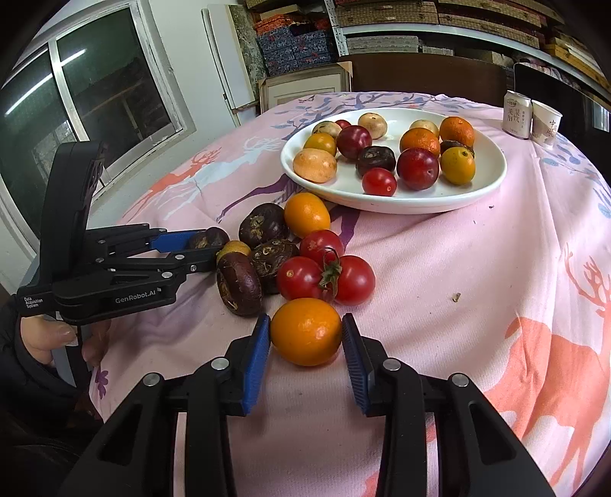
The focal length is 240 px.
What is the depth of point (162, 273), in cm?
12.5
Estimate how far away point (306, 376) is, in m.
0.113
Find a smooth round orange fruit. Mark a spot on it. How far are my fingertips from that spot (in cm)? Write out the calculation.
Where the fingertips would meet: at (309, 325), depth ≈ 12.9 cm
Smooth round orange fruit: at (306, 327), depth ≈ 10.7 cm
Ahead = object depth - fingertip depth = 10.7 - 12.9 = -2.2 cm
Right of the fingertips ≈ -0.1 cm
Down from the fingertips ≈ -0.6 cm
Distance = √(ahead² + right² + down²) = √((-2.2)² + (-0.1)² + (-0.6)²) = 2.3 cm
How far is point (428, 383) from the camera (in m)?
0.071
